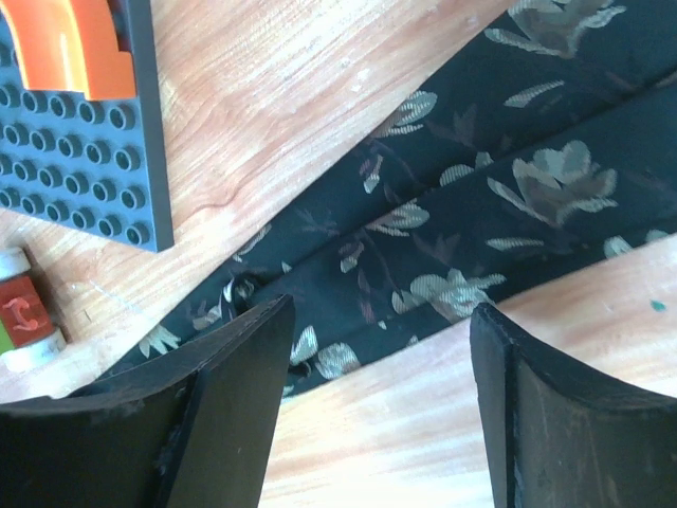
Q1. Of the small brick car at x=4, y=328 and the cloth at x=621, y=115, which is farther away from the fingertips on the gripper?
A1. The small brick car

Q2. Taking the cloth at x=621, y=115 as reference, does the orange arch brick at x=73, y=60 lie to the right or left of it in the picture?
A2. Left

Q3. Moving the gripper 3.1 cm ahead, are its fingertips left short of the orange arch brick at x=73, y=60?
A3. Yes

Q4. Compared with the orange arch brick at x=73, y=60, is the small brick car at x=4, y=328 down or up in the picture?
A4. Down

